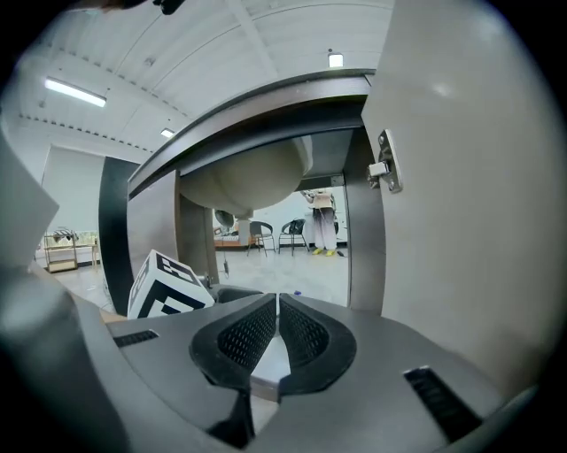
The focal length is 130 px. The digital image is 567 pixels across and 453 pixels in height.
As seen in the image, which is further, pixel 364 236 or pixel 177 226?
pixel 364 236

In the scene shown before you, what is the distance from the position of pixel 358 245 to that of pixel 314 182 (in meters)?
0.34

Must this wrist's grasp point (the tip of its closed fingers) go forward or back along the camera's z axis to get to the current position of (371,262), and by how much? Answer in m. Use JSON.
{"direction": "forward", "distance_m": 0.131}

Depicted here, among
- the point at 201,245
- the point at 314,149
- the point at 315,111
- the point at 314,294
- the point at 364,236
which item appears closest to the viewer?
the point at 315,111

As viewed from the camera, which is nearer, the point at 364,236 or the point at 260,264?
the point at 364,236

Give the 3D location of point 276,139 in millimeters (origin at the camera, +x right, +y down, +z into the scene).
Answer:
(-5, -128, 172)

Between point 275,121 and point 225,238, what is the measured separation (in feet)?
10.94

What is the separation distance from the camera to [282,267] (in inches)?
68.39

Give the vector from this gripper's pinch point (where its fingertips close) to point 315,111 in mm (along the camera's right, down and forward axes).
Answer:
(53, -206, 34)

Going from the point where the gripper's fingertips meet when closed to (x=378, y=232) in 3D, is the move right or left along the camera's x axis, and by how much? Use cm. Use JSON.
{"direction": "right", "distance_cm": 17.1}

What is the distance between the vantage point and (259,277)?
1.45 meters

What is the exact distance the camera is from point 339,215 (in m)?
2.49

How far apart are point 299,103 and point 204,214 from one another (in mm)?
766

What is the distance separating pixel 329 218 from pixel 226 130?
6.894ft

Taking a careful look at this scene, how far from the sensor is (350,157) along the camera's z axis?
0.32 meters

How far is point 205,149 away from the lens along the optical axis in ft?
0.66

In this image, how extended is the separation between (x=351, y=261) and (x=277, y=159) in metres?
0.46

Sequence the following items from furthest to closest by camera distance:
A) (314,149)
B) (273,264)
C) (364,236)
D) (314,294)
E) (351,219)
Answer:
1. (273,264)
2. (314,294)
3. (351,219)
4. (314,149)
5. (364,236)

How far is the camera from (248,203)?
0.40 metres

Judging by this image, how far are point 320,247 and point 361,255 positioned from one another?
202.3cm

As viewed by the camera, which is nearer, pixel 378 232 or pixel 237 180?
pixel 378 232

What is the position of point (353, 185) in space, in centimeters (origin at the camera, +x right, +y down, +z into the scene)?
(20.7, -12.1, 34.1)

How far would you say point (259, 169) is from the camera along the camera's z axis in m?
0.31

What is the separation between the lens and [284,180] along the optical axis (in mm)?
377

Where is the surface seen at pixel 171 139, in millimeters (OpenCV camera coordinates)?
(-243, -198, 215)

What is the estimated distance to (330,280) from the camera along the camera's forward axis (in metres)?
1.20

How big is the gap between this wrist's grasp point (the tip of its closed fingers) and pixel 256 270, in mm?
1712
